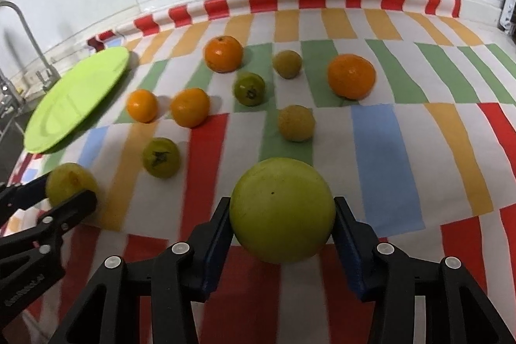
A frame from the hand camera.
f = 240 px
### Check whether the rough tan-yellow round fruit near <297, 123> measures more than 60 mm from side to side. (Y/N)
N.

